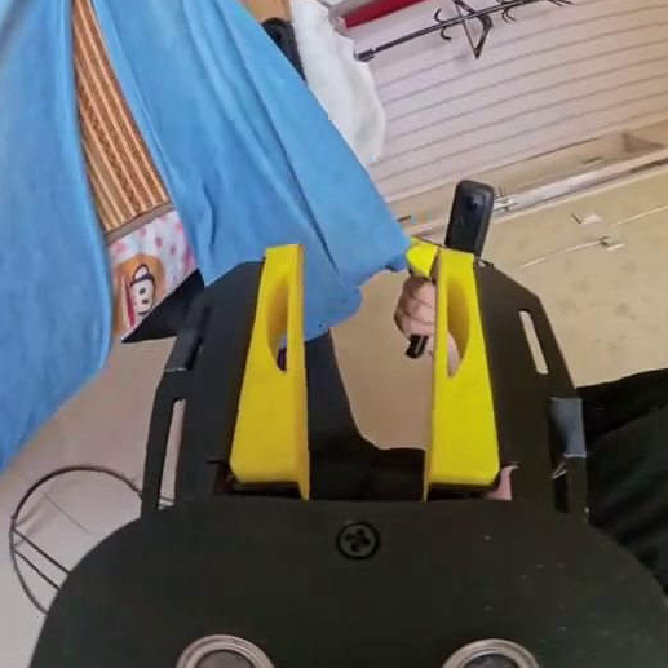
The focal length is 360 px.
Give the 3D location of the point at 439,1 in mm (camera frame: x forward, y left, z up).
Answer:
(2201, -878, 2890)

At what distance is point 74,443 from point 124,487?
237mm

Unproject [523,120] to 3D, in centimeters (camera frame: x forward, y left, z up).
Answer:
(283.9, -188.2, 206.6)

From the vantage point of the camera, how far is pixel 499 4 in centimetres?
199.0

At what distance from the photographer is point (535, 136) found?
2.92 metres

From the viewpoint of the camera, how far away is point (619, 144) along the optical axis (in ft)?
8.41

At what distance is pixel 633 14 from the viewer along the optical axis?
1731 mm

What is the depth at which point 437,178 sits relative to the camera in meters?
3.52

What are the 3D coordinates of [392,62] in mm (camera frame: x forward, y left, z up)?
(2769, -506, 2555)

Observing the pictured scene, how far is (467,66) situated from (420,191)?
1.43 metres

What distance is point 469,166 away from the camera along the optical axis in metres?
3.33

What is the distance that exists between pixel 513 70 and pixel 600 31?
40.50 inches

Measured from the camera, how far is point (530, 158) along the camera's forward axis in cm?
309.0

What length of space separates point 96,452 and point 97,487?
12.1cm

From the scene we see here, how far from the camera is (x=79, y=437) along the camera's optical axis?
1064 millimetres

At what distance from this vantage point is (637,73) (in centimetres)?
210.0
